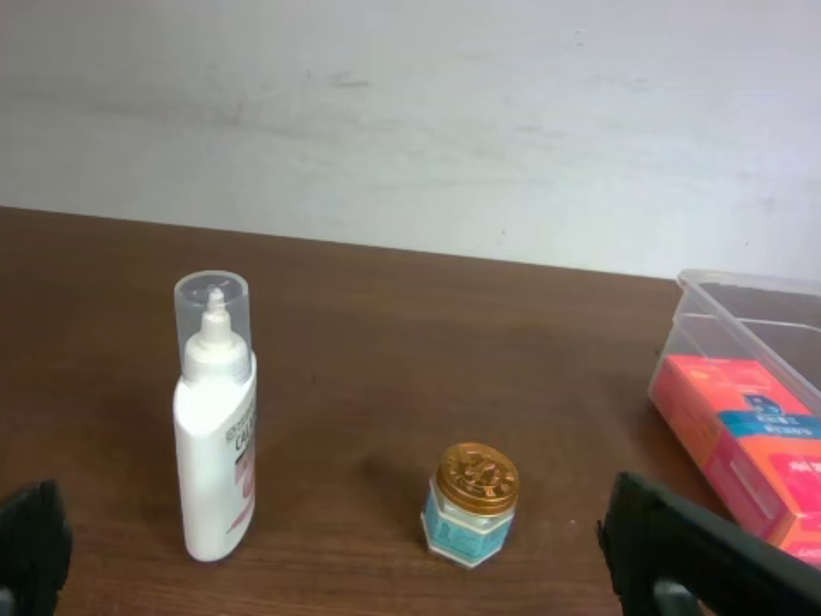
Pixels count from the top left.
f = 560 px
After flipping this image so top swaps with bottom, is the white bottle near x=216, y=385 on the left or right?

left

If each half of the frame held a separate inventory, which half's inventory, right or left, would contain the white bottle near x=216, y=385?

left

